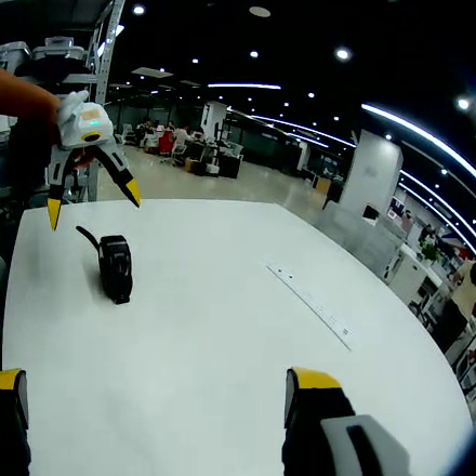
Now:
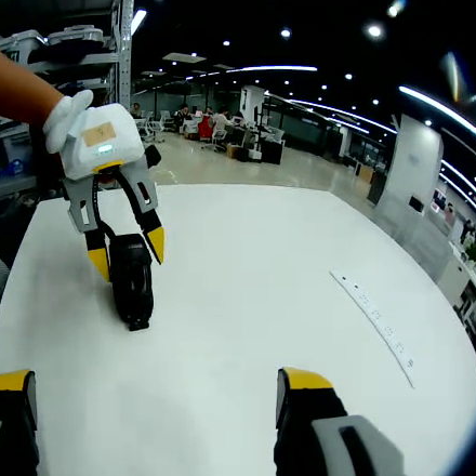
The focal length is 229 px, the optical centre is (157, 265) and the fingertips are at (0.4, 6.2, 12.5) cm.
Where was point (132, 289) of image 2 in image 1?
[119, 271]
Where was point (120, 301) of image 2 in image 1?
[109, 284]
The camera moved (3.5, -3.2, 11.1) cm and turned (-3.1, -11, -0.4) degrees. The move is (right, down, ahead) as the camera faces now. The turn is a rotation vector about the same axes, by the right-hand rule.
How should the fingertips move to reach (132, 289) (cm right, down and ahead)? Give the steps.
In image 1: (119, 271)
Lens distortion: small
With the camera's turn undone = (119, 271) rotated by (3.1, 11, 0.4) degrees = (163, 258)
Disparity in x = 163 - 132 = 31 px
Pixels from centre = 163 - 157 = 6 px
Depth = (focal length · move right - pixels from centre · move ahead) / disparity = (229 · 3.5 - 6 · 11.1) / 31 = (801.5 - 66.6) / 31 = 734.9 / 31 = 23.7 cm
Right of the camera = (x - centre x) · depth / focal length = (132 - 157) · 23.7 / 229 = -2.6 cm
Down from the camera = (y - centre y) · depth / focal length = (289 - 265) · 23.7 / 229 = 2.5 cm
From the fingertips = (right, down, depth) - fingertips = (-2.6, 2.5, 23.7) - (0.4, 6.2, 12.5) = (-3.0, -3.7, 11.2) cm
If I closed now, would that point be between the fingertips? no
